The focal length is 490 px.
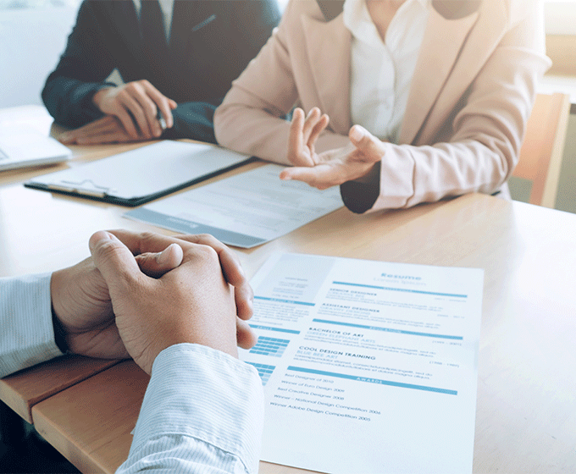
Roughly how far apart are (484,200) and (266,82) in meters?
0.62

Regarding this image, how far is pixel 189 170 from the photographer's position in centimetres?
100

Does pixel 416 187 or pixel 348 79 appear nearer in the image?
pixel 416 187

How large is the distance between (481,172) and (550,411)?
57cm

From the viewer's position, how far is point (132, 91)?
1272 millimetres

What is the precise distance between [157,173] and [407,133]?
537 mm

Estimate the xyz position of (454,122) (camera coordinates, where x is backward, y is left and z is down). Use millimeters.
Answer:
(-990, -338, -233)

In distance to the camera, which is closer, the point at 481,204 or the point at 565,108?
the point at 481,204

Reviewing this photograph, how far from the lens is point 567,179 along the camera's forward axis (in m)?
1.90

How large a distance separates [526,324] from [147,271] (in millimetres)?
386

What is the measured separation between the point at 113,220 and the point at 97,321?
0.35 meters

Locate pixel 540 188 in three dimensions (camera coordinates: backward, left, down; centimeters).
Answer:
(-124, -64, -12)

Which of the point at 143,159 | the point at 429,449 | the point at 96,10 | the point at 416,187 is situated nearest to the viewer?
the point at 429,449

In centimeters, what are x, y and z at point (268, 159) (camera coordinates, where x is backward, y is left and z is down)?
(-107, 4, -17)

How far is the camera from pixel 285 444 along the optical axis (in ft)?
1.21

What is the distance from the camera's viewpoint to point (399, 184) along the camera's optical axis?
2.55ft

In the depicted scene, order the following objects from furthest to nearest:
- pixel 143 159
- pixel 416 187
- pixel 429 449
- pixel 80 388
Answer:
pixel 143 159
pixel 416 187
pixel 80 388
pixel 429 449

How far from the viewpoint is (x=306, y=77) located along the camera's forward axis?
1.17m

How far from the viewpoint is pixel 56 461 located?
92cm

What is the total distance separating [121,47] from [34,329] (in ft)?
5.29

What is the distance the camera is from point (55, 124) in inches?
58.1

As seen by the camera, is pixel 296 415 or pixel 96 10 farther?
pixel 96 10

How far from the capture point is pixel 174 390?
36cm
